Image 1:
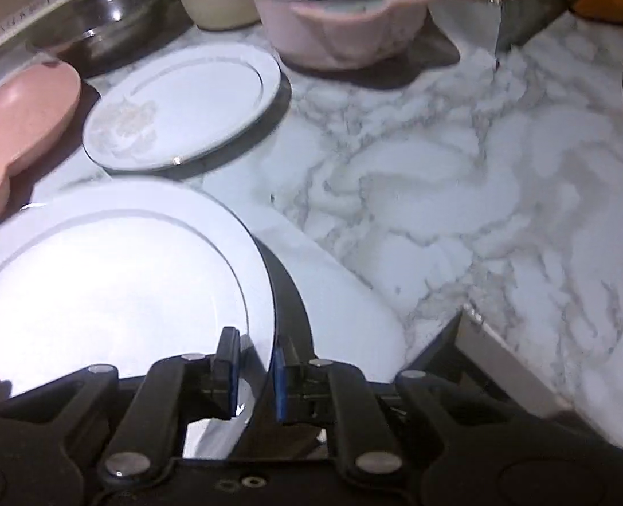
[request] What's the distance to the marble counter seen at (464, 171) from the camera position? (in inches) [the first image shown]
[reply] 9.2
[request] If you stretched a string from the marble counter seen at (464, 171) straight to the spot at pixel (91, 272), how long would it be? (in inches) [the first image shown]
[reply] 8.3
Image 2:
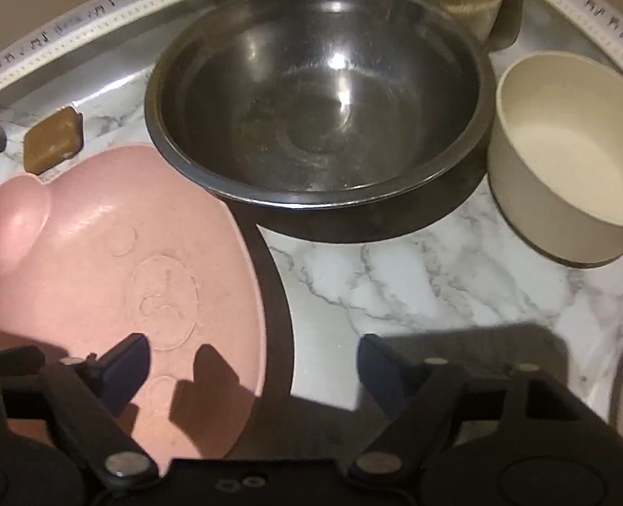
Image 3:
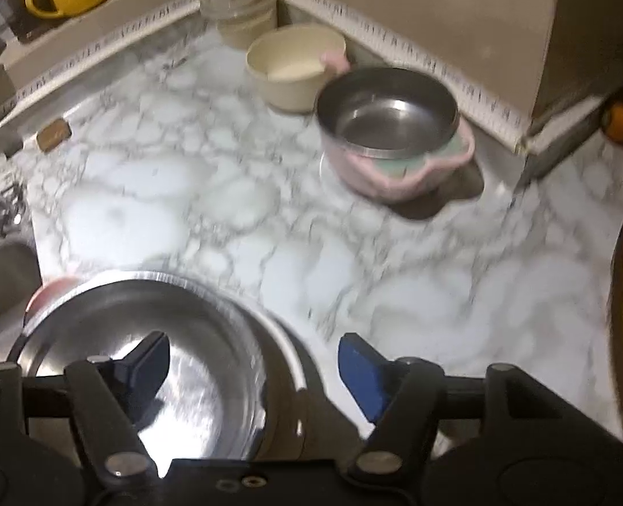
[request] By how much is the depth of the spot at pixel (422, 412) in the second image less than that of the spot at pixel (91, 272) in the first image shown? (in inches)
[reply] 4.6
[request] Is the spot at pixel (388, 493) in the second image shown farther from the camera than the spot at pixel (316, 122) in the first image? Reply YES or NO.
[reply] NO
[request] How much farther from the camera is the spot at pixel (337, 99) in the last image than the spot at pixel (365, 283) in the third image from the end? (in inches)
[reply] 6.9
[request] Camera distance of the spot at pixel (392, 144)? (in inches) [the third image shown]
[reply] 14.9
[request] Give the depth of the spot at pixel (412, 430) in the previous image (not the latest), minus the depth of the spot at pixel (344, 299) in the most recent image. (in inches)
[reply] -10.7
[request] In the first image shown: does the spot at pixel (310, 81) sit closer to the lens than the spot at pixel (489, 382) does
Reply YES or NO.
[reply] NO
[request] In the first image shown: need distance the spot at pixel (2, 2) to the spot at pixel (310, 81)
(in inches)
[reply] 17.8
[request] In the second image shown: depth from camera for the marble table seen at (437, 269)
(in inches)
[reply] 8.3
